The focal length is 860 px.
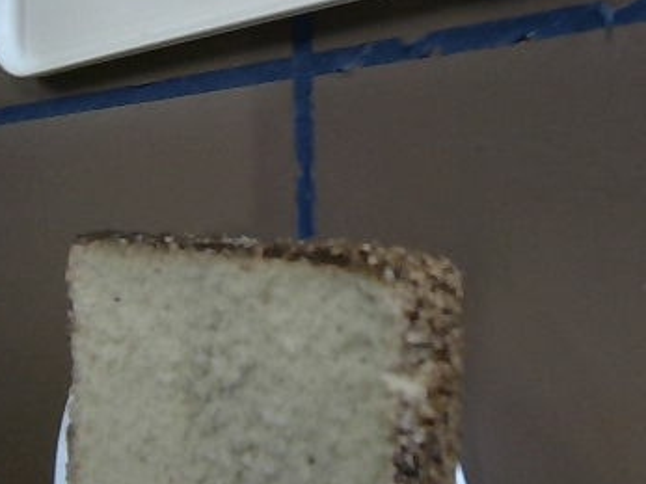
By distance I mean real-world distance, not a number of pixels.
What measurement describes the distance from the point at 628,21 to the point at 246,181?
0.554 feet

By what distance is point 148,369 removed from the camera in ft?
0.523

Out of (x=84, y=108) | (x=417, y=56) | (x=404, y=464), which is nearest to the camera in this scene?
(x=404, y=464)

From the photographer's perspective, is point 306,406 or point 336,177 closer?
point 306,406

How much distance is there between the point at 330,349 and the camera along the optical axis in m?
0.146

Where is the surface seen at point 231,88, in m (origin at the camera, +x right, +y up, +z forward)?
(-0.041, 0.069, 0.379)

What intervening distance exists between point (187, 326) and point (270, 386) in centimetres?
1.9

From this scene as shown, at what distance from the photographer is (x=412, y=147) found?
1.089ft

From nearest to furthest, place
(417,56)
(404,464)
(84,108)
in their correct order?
(404,464) → (417,56) → (84,108)

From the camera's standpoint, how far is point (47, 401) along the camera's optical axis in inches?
17.45

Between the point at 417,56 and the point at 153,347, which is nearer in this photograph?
the point at 153,347

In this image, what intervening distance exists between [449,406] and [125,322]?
0.061 meters

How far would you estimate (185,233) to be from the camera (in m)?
0.394

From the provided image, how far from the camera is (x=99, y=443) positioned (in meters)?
0.164

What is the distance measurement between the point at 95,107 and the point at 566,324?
10.00 inches

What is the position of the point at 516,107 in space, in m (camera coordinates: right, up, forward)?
(0.070, 0.049, 0.309)

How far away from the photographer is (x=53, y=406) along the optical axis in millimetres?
441

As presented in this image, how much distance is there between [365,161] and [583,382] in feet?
0.380

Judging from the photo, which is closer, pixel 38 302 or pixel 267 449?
pixel 267 449

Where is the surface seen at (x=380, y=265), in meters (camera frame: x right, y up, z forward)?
(0.010, -0.004, 0.143)

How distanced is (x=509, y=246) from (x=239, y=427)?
0.591 feet

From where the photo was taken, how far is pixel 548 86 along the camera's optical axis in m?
0.303

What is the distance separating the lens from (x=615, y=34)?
0.954ft
